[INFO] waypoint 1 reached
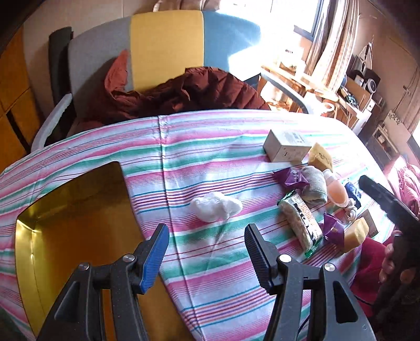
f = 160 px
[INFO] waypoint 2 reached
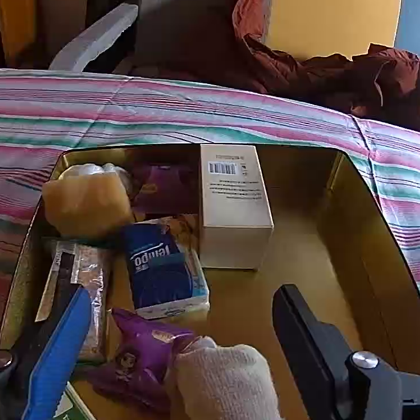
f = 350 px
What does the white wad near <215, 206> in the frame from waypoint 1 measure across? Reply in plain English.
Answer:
That'd be about 1.5 inches.
